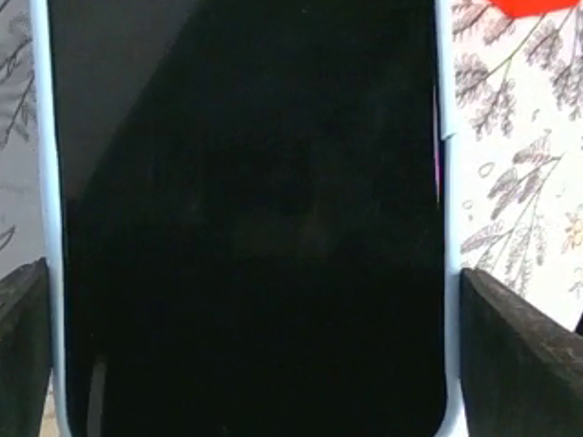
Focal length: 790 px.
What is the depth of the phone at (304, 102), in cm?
14.3
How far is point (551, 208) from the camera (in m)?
0.256
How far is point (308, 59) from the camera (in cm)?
14.2
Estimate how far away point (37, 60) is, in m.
0.139
